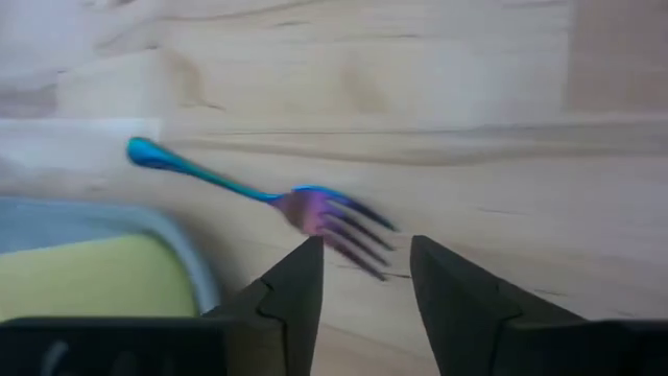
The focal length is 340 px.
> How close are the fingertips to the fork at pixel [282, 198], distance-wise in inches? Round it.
3 inches
